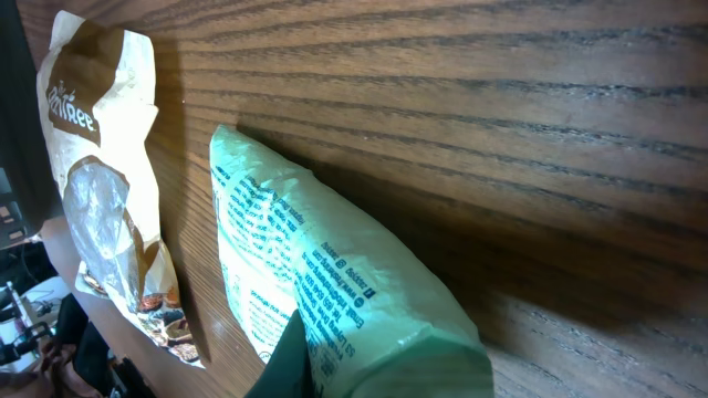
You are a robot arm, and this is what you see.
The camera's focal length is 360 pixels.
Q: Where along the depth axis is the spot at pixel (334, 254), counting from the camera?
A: Approx. 8.2 cm.
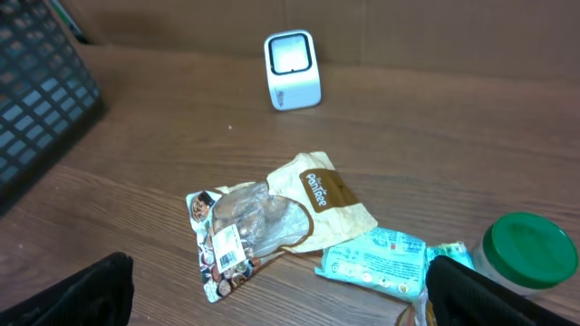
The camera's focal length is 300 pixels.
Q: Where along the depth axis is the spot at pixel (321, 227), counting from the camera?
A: Approx. 36.7 cm.
